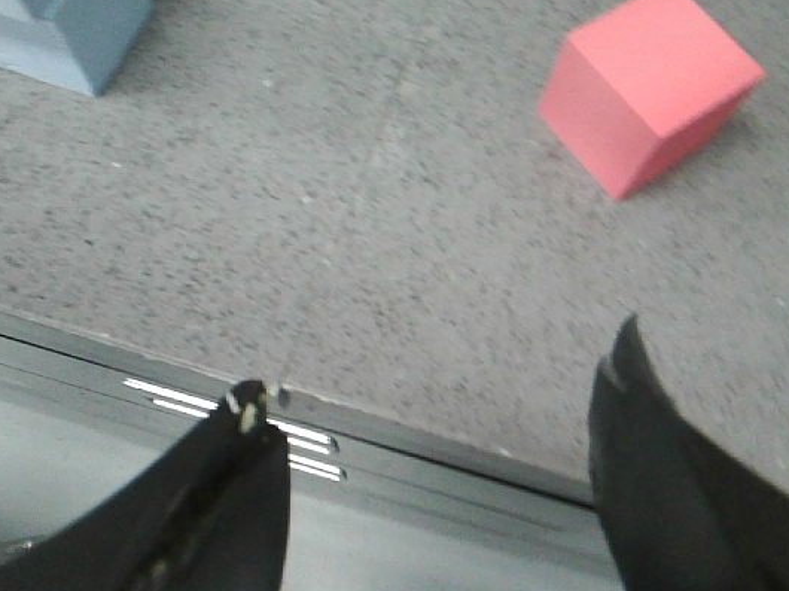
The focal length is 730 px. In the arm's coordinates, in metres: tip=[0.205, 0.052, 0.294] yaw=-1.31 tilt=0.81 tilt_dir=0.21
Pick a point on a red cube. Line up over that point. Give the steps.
Red cube: at (648, 81)
Going straight down, the gripper lands at: (404, 568)
Error right in the image ~ 0.098 m
Error up in the image ~ 0.163 m
Image right, in the arm's axes = (cos(yaw), sin(yaw)) = (cos(-1.31), sin(-1.31)) = (0.258, -0.966)
Image up, in the arm's axes = (-sin(yaw), cos(yaw)) = (0.966, 0.258)
Move = error right * image right + error up * image up = 0.098 * (0.258, -0.966) + 0.163 * (0.966, 0.258) = (0.183, -0.053) m
Target = tip + move = (0.205, 0.052) + (0.183, -0.053) = (0.388, -0.001) m
Distance to move = sqrt(0.183**2 + (-0.053)**2) = 0.191 m
Lined up to begin with (within 0.02 m)? 0.191 >= 0.02, so no
